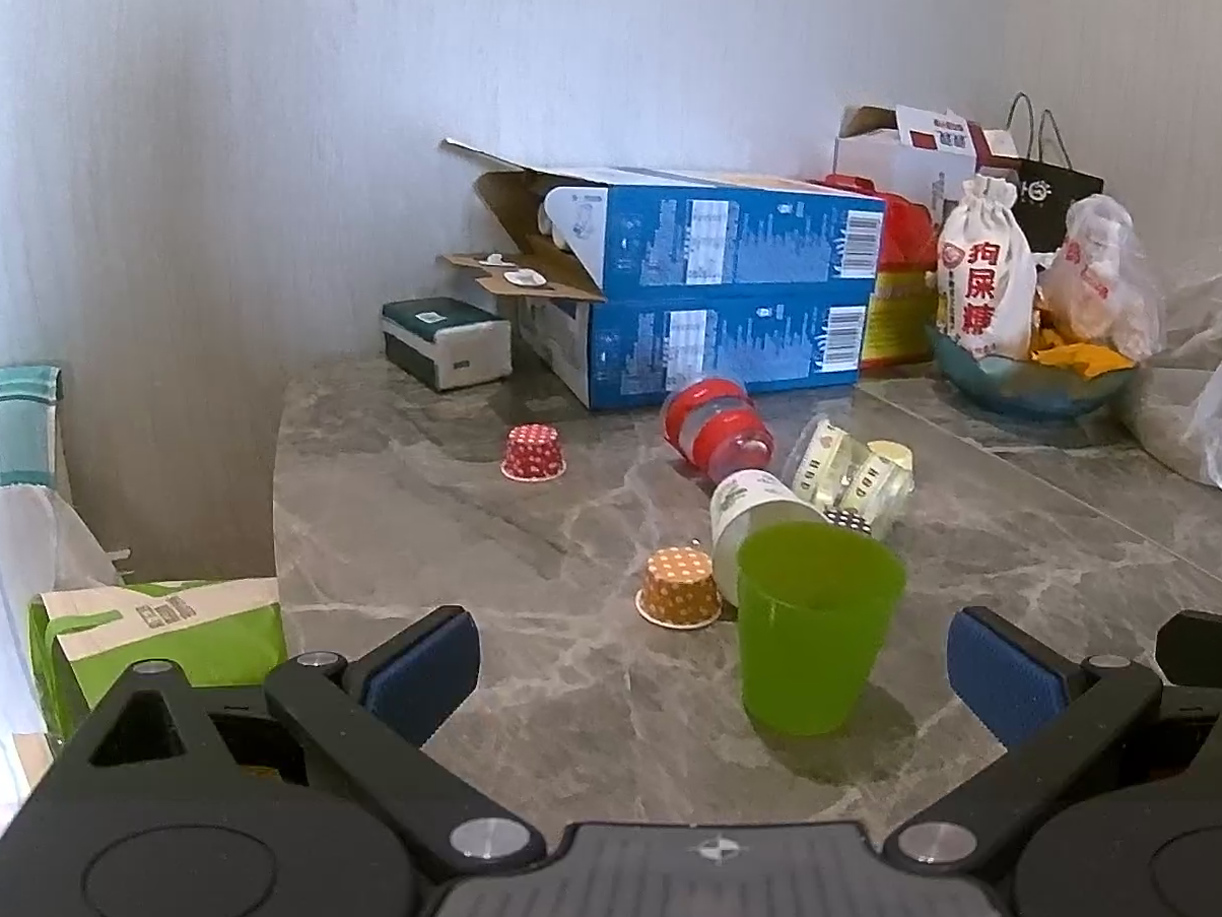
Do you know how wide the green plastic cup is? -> 65 mm
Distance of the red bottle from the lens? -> 547 mm
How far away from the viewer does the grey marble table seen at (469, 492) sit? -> 531 mm
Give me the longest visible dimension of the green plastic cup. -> 102 mm
